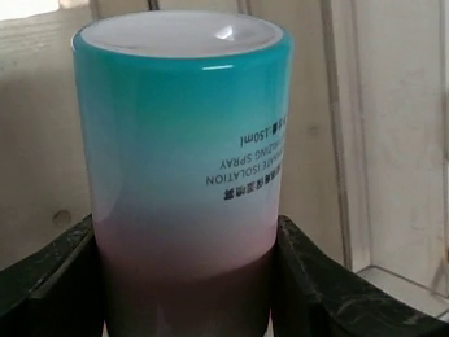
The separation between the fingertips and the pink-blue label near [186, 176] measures 0.055 m.
